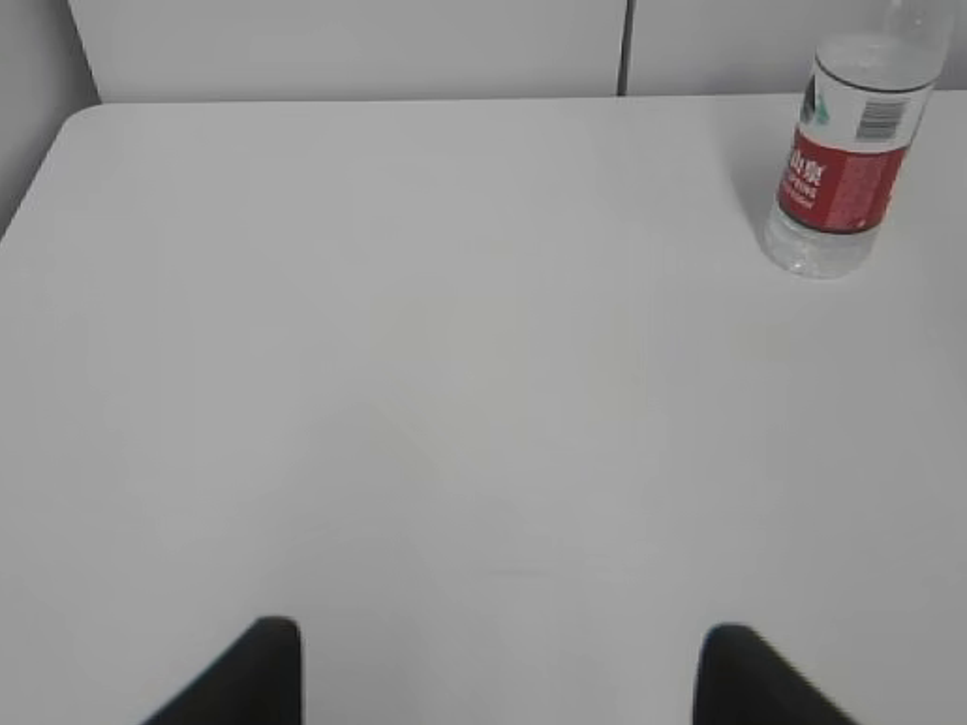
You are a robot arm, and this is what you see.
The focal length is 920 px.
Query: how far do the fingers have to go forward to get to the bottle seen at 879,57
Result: 388mm
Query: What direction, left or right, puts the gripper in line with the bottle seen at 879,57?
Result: right
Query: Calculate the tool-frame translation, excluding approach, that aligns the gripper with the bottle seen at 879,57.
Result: right 185mm / up 75mm
